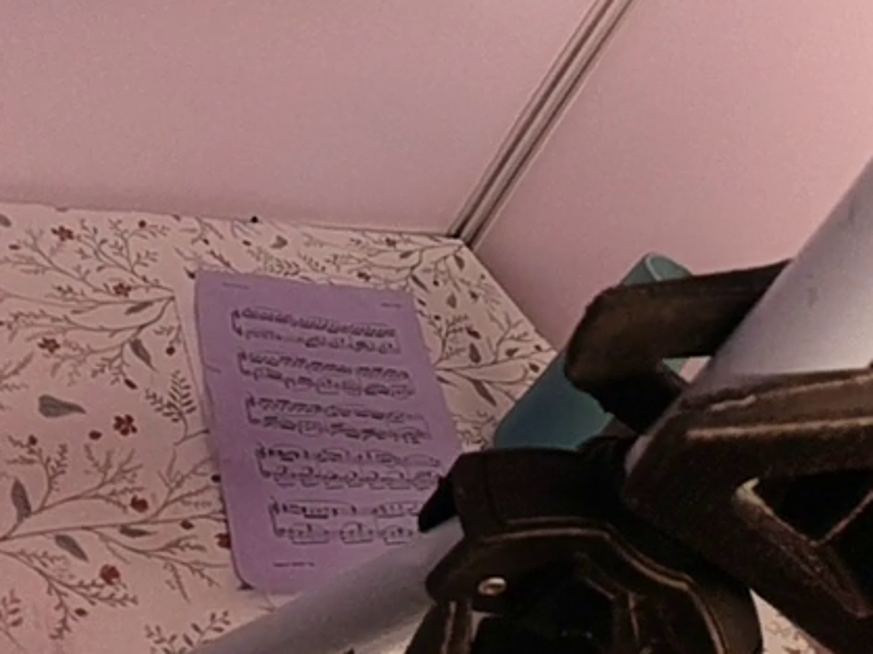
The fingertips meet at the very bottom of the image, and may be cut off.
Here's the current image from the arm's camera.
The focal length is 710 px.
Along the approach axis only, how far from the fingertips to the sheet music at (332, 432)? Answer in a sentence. Measured along the approach axis, the fingertips are short of the sheet music at (332, 432) by 33.9 centimeters.
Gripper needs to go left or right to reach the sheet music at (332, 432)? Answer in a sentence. Relative to my fingers, the sheet music at (332, 432) is on my left.
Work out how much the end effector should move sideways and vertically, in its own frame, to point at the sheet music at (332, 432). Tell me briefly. You'd move 15.7 centimeters left and 23.6 centimeters down.
